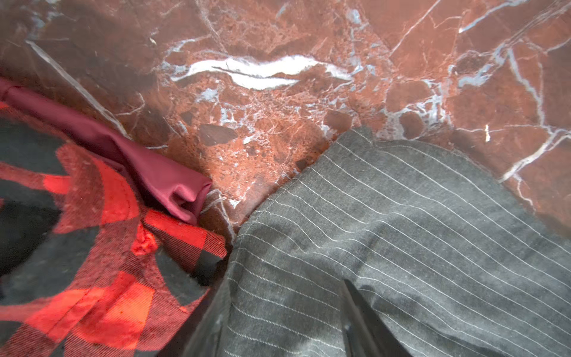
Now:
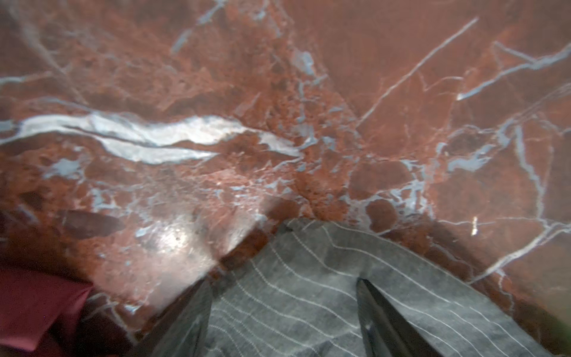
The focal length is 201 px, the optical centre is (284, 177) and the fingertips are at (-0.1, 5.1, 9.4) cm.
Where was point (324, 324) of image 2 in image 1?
[376, 204]
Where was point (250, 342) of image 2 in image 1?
[317, 227]
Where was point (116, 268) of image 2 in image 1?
[228, 169]
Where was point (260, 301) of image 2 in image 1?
[328, 181]
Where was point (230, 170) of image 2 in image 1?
[306, 92]
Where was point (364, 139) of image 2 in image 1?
[395, 65]
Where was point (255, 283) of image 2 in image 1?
[325, 166]
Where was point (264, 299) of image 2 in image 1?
[332, 178]
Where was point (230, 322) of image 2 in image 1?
[303, 210]
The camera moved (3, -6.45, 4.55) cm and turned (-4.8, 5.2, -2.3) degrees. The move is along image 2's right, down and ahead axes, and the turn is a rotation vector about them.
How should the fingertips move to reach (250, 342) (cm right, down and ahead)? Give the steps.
In image 1: (317, 227)
Lens distortion: small
Without the rotation = (317, 227) rotated by (4.8, -5.2, 2.3) degrees = (296, 210)
Shift in y = 210 - 342 = -132 px
Pixels from centre = 210 - 177 = 33 px
Depth = (focal length * move down - pixels from centre * move ahead) / shift = (201 * (-6.45) - 33 * 4.55) / (-132) = (-1296.45 - 150.15) / (-132) = -1446.6 / (-132) = 11.0 cm
Right of the camera: about -1.9 cm
Down from the camera: about 8.4 cm
From the fingertips = (right, down, depth) - fingertips = (-1.9, 8.4, 11.0) - (-0.1, 5.1, 9.4) = (-1.8, 3.3, 1.6) cm
Is that point where the fingertips would close? no
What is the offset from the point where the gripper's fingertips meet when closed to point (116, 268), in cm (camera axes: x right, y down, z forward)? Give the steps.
In image 1: (228, 169)
Lens distortion: small
Without the rotation = (228, 169) rotated by (4.8, -5.2, 2.3) degrees = (208, 149)
Shift in y = 149 - 268 = -119 px
Pixels from centre = 149 - 177 = -28 px
Depth = (focal length * move down - pixels from centre * move ahead) / shift = (201 * (-6.45) - (-28) * 4.55) / (-119) = (-1296.45 - (-127.4)) / (-119) = -1169.05 / (-119) = 9.8 cm
Right of the camera: about -8.2 cm
Down from the camera: about 4.2 cm
From the fingertips = (right, down, depth) - fingertips = (-8.2, 4.2, 9.8) - (-0.1, 5.1, 9.4) = (-8.1, -0.9, 0.4) cm
Is that point where the fingertips would close? no
